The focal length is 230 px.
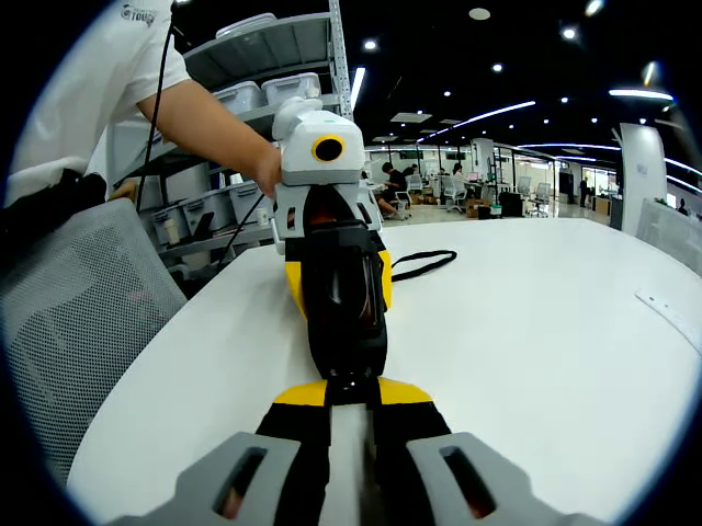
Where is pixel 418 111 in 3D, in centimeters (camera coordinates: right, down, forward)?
(147.6, -369.6, 428.3)

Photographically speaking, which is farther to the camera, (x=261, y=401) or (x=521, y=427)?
(x=261, y=401)

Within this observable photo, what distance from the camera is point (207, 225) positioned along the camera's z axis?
0.980 meters

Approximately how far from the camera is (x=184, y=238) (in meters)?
1.126

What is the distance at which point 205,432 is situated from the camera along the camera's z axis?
3.43 inches

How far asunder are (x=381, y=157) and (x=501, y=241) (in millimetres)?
5524

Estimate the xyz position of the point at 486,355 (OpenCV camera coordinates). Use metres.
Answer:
(0.088, 0.057, 0.129)

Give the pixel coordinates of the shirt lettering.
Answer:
(137, 14)

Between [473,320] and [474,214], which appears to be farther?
[474,214]

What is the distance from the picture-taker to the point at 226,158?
245mm

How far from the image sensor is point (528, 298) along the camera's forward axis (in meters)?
0.180

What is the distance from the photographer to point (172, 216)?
1090 mm

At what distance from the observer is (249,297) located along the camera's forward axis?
0.254 metres

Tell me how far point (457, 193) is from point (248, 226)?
4480mm

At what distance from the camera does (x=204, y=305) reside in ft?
0.800

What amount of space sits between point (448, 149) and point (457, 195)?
5.270 feet

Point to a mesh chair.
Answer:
(89, 297)

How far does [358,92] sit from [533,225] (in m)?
3.837

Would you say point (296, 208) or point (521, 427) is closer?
point (521, 427)
